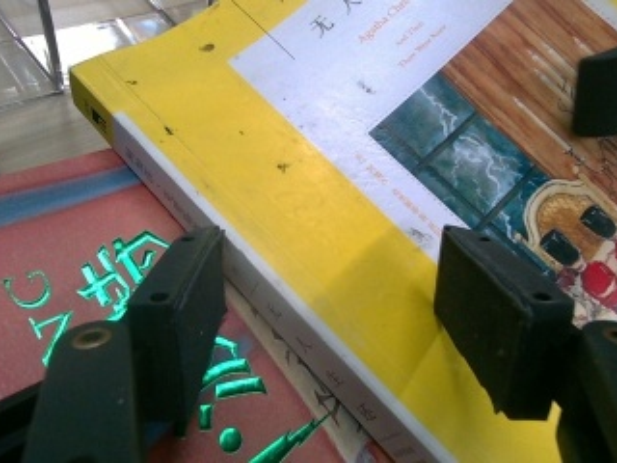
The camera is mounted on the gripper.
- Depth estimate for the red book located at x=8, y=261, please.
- About 9.2 cm
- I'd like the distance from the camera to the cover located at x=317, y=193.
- About 10.3 cm
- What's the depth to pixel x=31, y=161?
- About 16.9 cm
